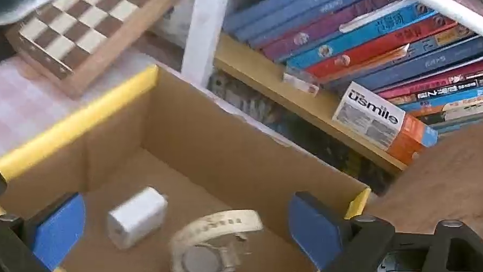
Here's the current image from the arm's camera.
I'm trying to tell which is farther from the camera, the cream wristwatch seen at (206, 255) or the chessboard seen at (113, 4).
the chessboard
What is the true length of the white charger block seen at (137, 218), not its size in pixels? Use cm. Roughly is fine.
6 cm
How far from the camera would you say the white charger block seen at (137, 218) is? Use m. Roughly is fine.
0.34 m
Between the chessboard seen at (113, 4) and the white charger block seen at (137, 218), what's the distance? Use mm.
304 mm
